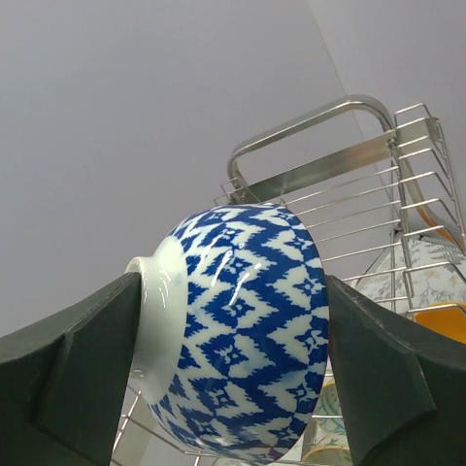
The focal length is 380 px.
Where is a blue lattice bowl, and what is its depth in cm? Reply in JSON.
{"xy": [232, 353], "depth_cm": 11.9}
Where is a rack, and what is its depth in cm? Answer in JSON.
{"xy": [400, 165], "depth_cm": 39.5}
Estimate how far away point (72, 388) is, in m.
0.086
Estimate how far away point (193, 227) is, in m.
0.147
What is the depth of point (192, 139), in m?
0.529
